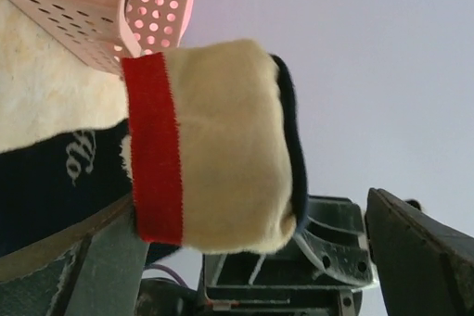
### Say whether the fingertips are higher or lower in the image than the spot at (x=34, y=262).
higher

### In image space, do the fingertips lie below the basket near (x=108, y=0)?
yes

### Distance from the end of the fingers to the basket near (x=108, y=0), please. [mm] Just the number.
156

